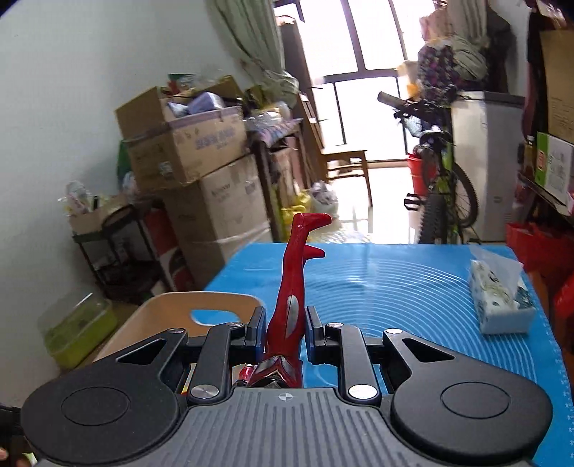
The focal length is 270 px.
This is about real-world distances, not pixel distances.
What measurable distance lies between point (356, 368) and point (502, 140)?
144.6 centimetres

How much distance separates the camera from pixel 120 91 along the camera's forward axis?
113.9cm

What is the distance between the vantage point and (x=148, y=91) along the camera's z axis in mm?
678

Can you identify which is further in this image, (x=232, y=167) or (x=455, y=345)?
(x=232, y=167)

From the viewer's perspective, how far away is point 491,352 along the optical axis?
0.919 ft

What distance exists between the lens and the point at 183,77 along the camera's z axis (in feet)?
4.680

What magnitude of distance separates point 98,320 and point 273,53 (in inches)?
74.47

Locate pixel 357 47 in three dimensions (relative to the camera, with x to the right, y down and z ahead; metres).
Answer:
(0.767, -2.244, 2.221)

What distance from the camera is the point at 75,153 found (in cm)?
95.8

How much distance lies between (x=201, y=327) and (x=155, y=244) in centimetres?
82.6

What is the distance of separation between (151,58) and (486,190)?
7.177 feet

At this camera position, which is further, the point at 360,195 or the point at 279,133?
the point at 360,195

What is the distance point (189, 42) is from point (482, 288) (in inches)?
91.64

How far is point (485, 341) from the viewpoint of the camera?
30.0 centimetres

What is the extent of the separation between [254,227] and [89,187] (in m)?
0.901

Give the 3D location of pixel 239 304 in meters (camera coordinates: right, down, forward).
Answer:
(-0.062, 0.066, 0.339)

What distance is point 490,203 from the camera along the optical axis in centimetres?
109.9

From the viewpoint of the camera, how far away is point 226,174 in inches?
40.58

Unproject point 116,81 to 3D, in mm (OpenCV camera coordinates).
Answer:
(-1007, -1004, 1089)

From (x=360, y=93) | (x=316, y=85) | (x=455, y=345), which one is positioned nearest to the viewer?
(x=455, y=345)

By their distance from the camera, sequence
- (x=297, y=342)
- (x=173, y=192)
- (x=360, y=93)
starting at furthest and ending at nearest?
1. (x=360, y=93)
2. (x=173, y=192)
3. (x=297, y=342)

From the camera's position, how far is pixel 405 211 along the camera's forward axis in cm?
180.6

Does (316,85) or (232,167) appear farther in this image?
(316,85)
